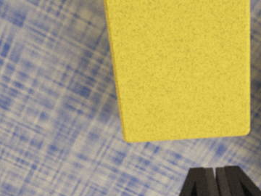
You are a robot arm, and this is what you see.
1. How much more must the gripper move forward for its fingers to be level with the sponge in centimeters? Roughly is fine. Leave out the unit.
11
